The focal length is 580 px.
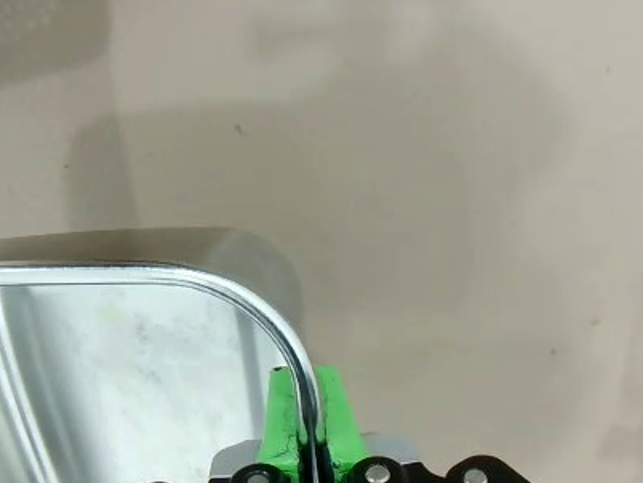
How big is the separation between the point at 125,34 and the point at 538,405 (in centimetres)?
26.4

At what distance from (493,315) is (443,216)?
0.176 ft

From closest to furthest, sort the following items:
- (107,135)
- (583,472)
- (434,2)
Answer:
1. (434,2)
2. (107,135)
3. (583,472)

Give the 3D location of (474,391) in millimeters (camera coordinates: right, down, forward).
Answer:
(75, 73, 271)

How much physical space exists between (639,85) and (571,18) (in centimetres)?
4.3

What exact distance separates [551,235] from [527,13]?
0.324 feet

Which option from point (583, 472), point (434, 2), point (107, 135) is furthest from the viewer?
point (583, 472)

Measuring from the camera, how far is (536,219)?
24.6 centimetres

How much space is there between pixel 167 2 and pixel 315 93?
7.7cm

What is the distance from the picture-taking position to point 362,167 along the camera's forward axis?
0.246m

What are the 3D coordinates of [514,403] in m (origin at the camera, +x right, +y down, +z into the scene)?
(0.097, 0.080, 0.272)

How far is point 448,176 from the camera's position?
0.800 ft

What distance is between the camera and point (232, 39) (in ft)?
0.767

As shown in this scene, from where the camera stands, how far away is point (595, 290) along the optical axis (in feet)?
0.831

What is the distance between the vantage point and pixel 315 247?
25.7 centimetres

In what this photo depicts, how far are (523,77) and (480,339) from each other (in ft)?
0.399

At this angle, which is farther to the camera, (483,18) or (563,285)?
(563,285)

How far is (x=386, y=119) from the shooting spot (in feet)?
0.785

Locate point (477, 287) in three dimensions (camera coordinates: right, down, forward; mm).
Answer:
(71, 20, 257)

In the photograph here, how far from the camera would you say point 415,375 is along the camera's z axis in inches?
10.66

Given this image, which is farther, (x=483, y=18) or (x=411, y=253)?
(x=411, y=253)

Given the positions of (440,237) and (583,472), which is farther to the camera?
(583,472)

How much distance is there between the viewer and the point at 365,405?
0.277 meters
